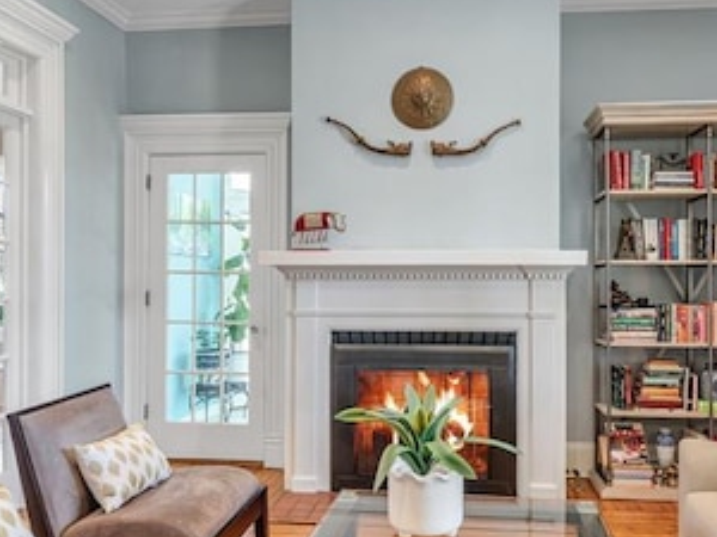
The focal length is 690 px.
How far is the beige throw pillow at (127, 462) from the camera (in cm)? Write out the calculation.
Edge pixels: (84, 484), (156, 441)
Actual span: about 27.1 cm
Apparent span = sqrt((156 - 84)^2 + (484 - 441)^2) = 84 px
Distance from the camera = focal length * actual span / apparent span = 690 * 27.1 / 84 = 222.6 cm
